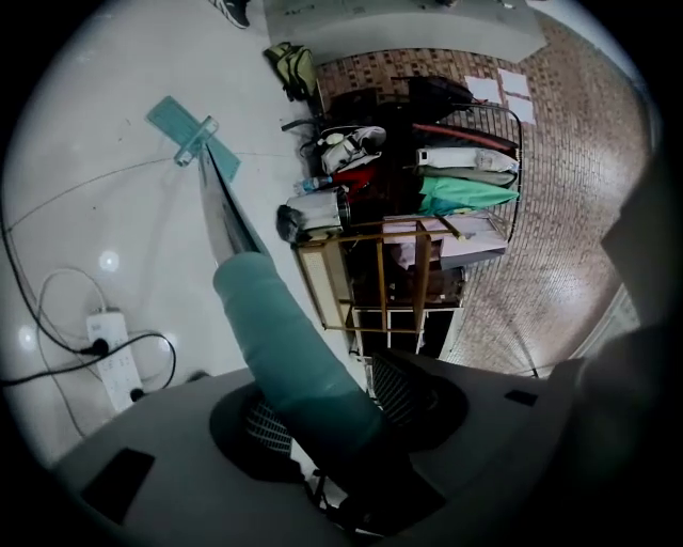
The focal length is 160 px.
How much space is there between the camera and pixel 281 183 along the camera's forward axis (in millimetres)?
714

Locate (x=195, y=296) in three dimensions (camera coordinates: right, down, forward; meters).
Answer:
(-0.402, 0.065, 0.353)

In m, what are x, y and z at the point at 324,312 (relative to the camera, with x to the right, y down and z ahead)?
(-0.110, 0.258, 1.028)

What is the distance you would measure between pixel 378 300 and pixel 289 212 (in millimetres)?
935

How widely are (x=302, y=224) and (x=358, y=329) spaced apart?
773 mm

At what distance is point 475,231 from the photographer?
35.09 inches

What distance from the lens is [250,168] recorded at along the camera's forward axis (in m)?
0.530

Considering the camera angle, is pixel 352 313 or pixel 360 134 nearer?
pixel 360 134

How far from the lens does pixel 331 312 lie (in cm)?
101.2

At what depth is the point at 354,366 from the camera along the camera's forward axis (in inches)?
80.99

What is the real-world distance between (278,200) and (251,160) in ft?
0.708

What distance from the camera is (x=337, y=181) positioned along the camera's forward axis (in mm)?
872

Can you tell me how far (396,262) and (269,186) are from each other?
0.890m

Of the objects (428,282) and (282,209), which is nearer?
(282,209)

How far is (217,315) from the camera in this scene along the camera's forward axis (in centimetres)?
41.1

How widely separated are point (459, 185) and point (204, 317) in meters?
1.213

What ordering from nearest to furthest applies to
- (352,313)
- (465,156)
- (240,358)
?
(240,358)
(465,156)
(352,313)

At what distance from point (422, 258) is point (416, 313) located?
380 mm

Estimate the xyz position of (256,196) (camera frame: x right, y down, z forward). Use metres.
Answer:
(-0.348, -0.315, 0.578)

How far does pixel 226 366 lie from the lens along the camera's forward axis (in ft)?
1.352

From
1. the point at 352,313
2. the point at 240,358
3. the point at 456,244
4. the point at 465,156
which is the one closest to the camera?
the point at 240,358

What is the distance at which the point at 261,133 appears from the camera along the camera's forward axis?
0.557m
